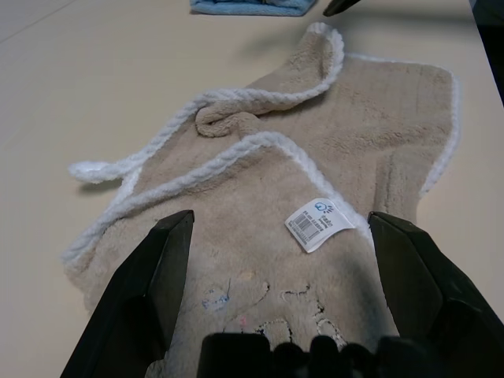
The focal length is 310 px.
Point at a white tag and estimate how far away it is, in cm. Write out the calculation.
Position in the image: (319, 223)
Opposite edges: (296, 240), (337, 210)
Size in the image = √((337 - 296)² + (240 - 210)²) = 51 px
Physical size ≈ 2.8 cm
Distance from the camera = focal length × physical size / size in the image = 310 × 2.8 / 51 = 17.0 cm
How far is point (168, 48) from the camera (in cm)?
33.5
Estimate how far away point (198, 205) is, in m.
0.187
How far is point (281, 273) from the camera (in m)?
0.153
